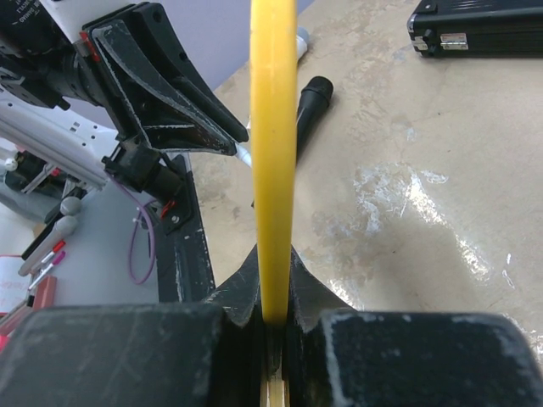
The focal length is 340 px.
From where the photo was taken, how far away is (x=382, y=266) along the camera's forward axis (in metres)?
0.36

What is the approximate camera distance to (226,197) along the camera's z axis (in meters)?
0.58

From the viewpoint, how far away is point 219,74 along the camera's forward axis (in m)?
0.81

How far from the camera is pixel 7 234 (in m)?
2.50

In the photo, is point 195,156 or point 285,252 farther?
point 195,156

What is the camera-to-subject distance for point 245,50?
78.7 centimetres

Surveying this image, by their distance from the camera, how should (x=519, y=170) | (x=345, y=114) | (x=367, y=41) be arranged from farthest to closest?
(x=367, y=41) → (x=345, y=114) → (x=519, y=170)

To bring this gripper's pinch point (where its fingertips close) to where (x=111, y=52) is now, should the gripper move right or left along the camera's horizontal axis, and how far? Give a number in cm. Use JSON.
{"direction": "left", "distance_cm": 10.9}

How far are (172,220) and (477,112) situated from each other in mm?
507

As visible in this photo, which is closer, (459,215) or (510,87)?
(459,215)

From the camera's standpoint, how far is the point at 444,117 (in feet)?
1.33

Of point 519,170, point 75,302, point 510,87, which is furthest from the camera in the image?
point 75,302

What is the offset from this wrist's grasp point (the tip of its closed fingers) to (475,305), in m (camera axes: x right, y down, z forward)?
(0.178, 0.069, 0.146)

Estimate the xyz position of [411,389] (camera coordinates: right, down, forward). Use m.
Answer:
(0.012, 0.016, 0.029)

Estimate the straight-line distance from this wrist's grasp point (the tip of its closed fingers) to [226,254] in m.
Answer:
0.38

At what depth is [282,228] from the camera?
6.9 centimetres

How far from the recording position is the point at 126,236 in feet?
2.31

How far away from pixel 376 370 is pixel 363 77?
1.817 ft

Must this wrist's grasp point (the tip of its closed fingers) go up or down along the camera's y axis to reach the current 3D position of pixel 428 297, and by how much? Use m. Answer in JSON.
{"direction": "down", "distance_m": 0.068}

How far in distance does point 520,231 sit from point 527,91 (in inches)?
6.63

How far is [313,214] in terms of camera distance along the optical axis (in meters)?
0.45

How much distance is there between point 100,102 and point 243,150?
0.12 m

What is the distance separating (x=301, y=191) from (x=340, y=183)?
6.1cm

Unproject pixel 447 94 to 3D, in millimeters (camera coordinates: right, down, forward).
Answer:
(214, -145, 419)

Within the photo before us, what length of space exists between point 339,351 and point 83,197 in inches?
42.22

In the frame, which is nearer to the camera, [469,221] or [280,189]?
[280,189]

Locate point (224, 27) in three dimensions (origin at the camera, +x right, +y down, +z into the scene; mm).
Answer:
(-121, -407, 743)
